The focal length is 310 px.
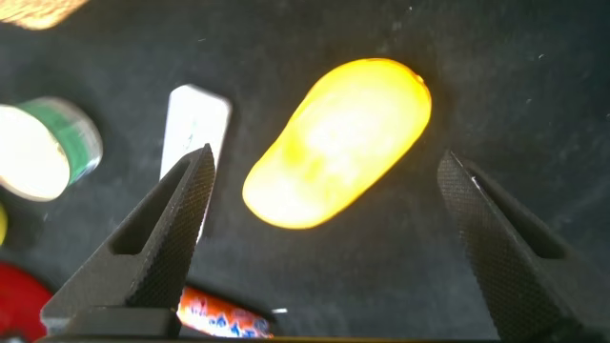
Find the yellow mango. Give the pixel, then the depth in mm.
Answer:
(334, 142), 148 mm

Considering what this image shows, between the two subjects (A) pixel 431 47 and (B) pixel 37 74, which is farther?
(B) pixel 37 74

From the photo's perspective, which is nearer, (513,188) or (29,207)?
(513,188)

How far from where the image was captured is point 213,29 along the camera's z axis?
0.177m

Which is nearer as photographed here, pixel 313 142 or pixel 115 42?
pixel 313 142

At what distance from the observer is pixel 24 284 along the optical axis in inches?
12.37

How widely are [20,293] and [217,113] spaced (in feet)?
0.991

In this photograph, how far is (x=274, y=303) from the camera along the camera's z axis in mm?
279

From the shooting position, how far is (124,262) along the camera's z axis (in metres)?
0.076

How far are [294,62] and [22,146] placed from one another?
185 mm

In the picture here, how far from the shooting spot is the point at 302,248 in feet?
0.796

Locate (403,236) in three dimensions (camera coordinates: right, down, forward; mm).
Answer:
(71, 44, 219)

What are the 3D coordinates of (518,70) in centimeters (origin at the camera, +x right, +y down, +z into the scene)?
(11.0, -5.3, 15.6)

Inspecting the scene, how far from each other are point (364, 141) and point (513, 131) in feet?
0.304

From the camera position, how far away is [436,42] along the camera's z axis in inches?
6.21

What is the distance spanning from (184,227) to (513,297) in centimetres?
9.6

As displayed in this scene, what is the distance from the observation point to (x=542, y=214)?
190 millimetres

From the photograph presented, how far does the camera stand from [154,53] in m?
0.190
